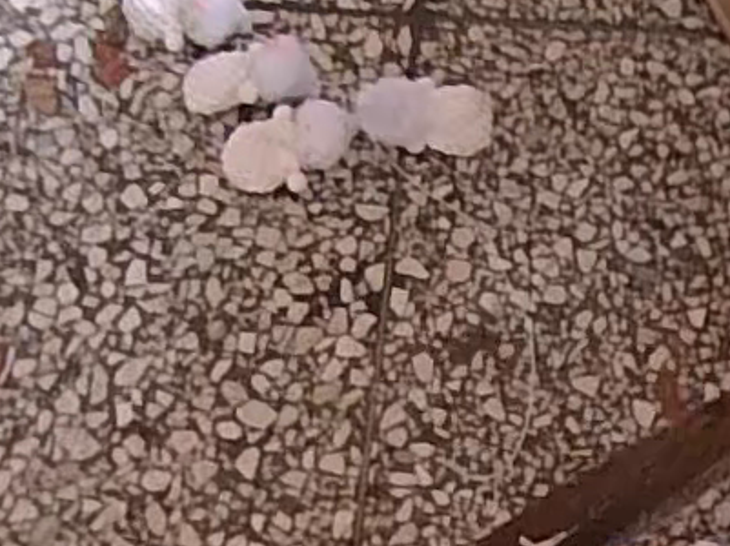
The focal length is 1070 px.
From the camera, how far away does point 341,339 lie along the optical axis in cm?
66.2

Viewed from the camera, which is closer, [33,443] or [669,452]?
[669,452]

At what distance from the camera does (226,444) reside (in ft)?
2.128

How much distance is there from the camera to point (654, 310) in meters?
0.648

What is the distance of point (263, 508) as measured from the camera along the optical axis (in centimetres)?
63.3

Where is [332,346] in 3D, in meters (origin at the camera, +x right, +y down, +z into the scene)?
(-0.020, 0.046, 0.661)

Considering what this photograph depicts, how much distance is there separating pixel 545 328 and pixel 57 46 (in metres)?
0.384

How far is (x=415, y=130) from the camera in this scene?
68.2cm

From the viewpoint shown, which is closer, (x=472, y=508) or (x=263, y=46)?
(x=472, y=508)

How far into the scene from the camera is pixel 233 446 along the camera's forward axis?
64.8 centimetres

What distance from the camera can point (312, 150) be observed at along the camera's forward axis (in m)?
0.678

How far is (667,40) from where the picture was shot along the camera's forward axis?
2.331 ft

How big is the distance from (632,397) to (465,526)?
12.7 centimetres

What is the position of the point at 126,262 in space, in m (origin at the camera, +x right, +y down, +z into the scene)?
(-0.151, -0.006, 0.695)

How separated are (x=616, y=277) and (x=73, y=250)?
0.347 meters

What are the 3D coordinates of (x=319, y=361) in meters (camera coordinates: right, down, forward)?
(-0.028, 0.054, 0.660)

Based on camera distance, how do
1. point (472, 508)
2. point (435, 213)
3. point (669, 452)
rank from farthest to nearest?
point (435, 213) → point (472, 508) → point (669, 452)

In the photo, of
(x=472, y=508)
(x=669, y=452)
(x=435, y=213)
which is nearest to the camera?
(x=669, y=452)

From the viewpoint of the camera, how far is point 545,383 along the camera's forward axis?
64.0cm

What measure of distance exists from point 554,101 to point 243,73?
20.4 cm

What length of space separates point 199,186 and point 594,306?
0.267 meters

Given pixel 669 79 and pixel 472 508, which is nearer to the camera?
pixel 472 508

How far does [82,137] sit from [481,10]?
28.1cm
